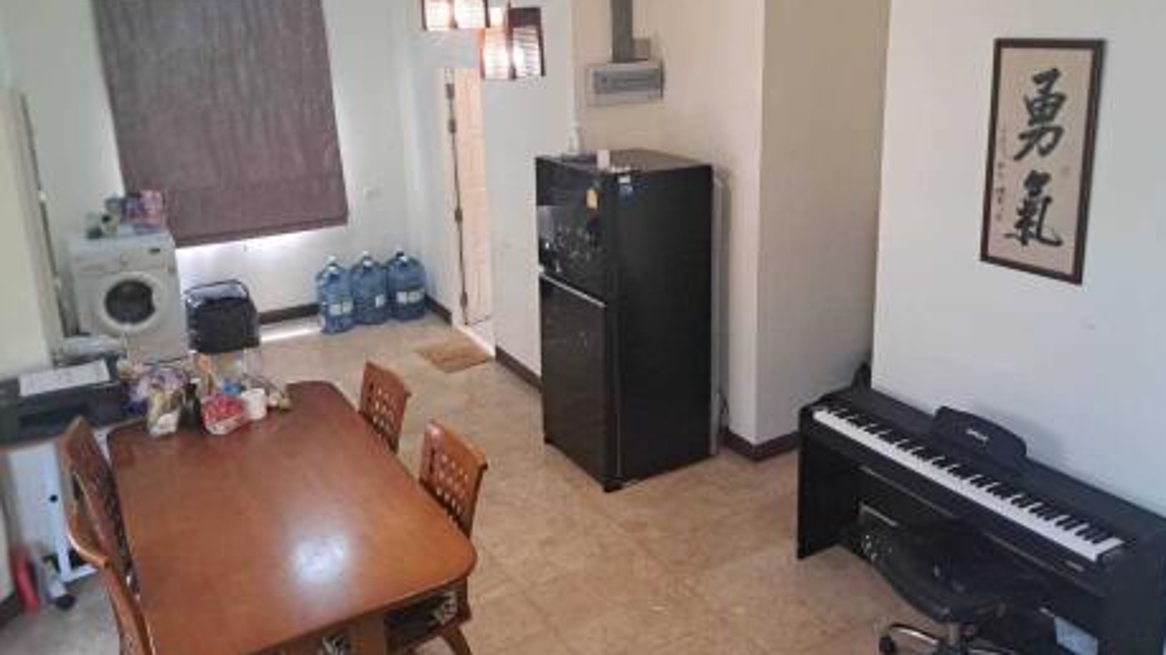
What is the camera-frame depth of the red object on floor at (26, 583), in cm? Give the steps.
Edges: (17, 546), (31, 611)
Actual size across the line of sight ≈ 25.9 cm
Size in pixels = sqrt((31 - 17)^2 + (611 - 546)^2) = 66 px
Focal length ≈ 910 px
Depth = focal length * actual size / size in pixels = 910 * 25.9 / 66 = 357.1 cm
